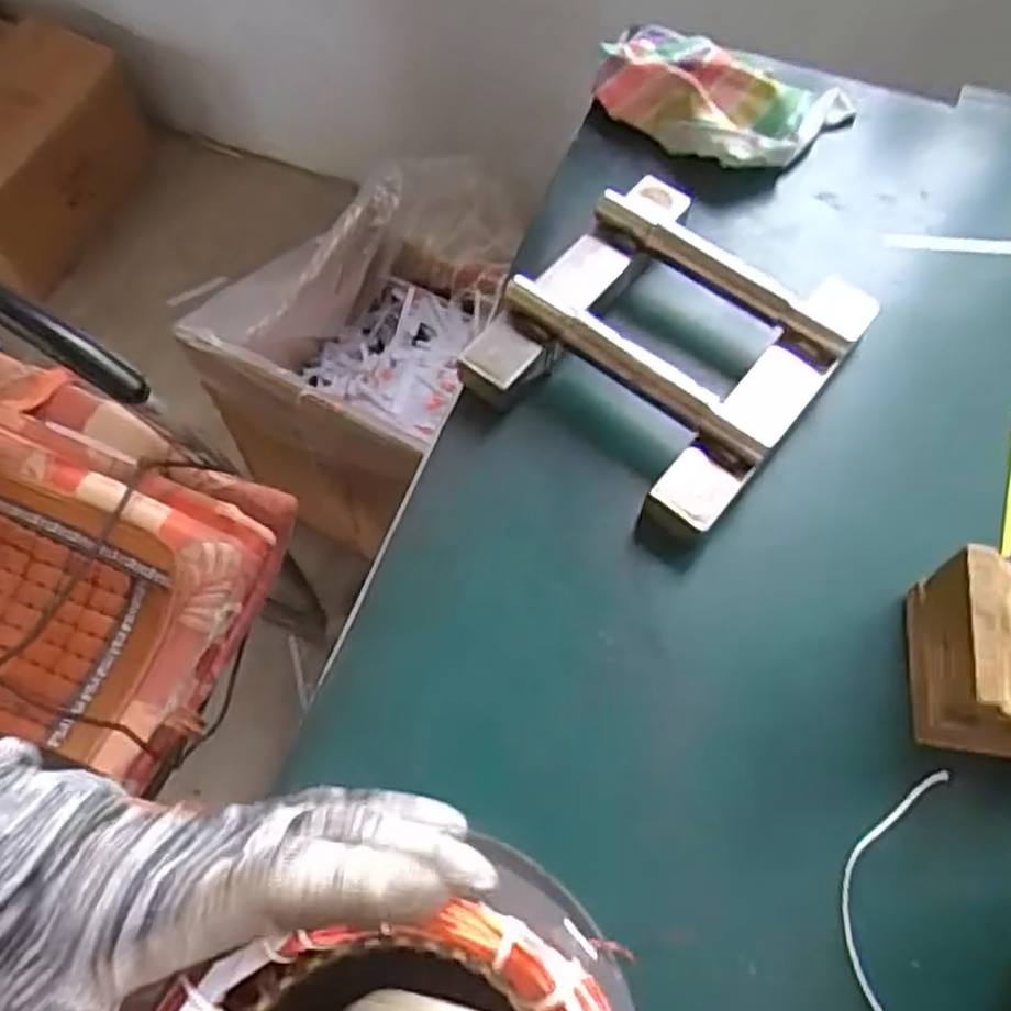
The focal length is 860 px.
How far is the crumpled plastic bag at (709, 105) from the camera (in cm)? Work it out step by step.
Edges: (601, 44), (831, 130)
Physical span ≈ 17.8 cm
Span in pixels = √((831 − 601)² + (130 − 44)²) = 246 px
Depth = focal length × physical span ÷ span in pixels = 860 × 17.8 ÷ 246 = 62.2 cm
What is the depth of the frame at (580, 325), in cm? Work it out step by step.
Edges: (515, 274), (771, 455)
Physical span ≈ 19.1 cm
Span in pixels = √((771 − 515)² + (455 − 274)²) = 314 px
Depth = focal length × physical span ÷ span in pixels = 860 × 19.1 ÷ 314 = 52.3 cm
